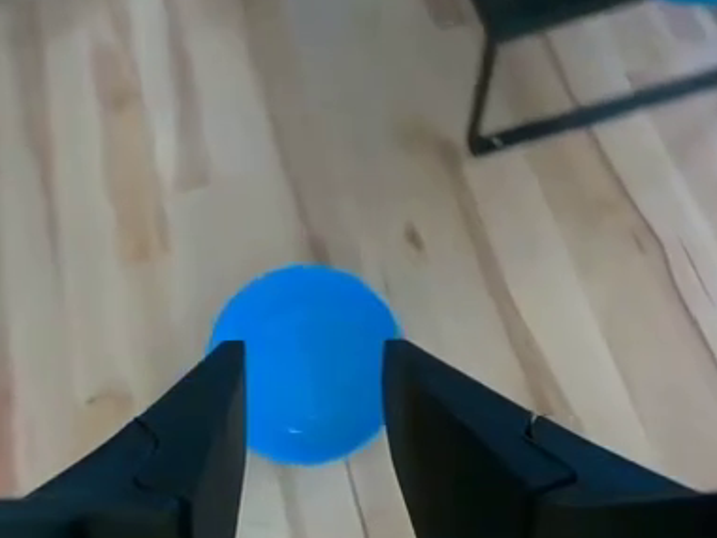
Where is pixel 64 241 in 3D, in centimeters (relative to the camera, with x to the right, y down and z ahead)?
(-22.8, -2.1, 44.9)

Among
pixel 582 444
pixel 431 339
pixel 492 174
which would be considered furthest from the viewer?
pixel 492 174

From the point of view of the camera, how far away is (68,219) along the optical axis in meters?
0.455

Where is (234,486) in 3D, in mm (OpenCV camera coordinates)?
(-18, 32, 88)

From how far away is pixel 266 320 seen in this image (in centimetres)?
39.9

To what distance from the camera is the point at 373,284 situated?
0.427 m

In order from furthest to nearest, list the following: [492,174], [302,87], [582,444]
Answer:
1. [302,87]
2. [492,174]
3. [582,444]

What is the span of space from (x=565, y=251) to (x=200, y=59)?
322 mm

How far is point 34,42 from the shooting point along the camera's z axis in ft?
1.705

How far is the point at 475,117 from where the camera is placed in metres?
0.417

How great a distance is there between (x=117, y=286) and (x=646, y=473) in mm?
421

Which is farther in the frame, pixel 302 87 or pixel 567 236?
pixel 302 87

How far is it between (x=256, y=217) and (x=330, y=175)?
0.205 ft

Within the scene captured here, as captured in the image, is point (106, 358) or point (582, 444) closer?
point (582, 444)

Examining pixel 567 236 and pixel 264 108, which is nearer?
pixel 567 236

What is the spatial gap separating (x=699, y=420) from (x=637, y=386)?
36 mm

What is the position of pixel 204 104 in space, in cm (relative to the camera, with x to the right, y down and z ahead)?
(-12.6, -13.4, 48.5)

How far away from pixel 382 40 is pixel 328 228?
0.548 ft

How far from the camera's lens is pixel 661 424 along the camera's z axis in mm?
389

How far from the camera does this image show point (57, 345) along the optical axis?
42.0 cm

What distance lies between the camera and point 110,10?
1.726ft

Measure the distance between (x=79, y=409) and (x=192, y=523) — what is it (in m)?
0.395

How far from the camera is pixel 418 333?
1.358 feet
